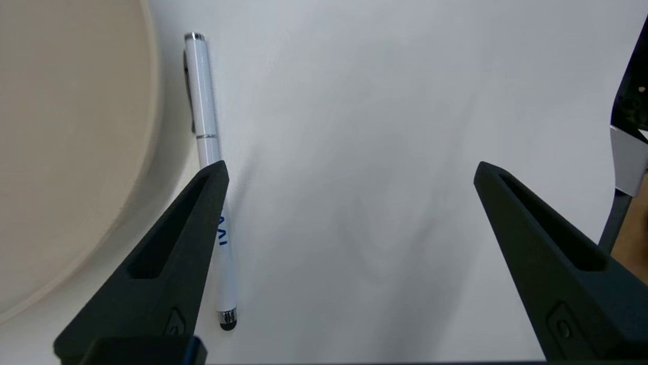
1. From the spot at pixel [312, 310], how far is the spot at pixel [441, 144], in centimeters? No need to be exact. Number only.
11
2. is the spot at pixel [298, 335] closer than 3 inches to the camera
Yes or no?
No.
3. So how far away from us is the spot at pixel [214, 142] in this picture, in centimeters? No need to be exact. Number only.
16
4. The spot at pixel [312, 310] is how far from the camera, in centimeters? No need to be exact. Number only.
17
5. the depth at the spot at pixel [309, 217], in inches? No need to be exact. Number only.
7
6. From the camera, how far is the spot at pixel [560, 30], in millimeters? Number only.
186
